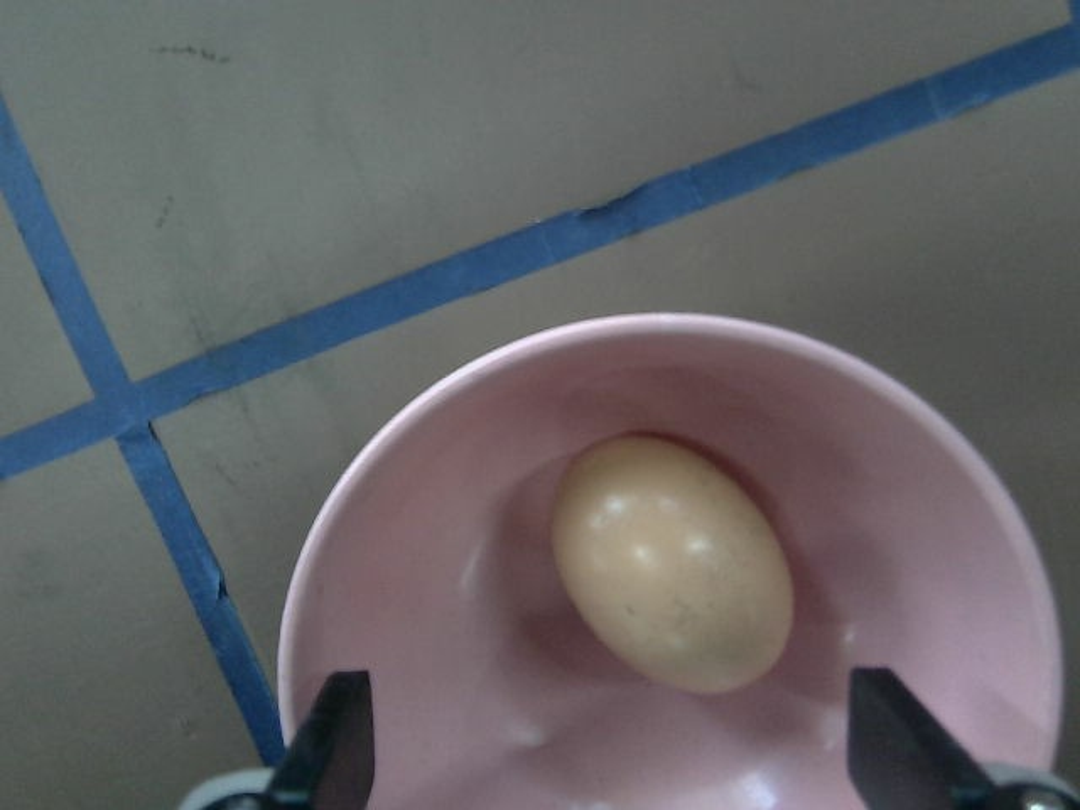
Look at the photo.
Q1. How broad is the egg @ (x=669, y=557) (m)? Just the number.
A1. 0.057

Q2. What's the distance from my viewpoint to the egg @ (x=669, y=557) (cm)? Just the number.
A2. 15.8

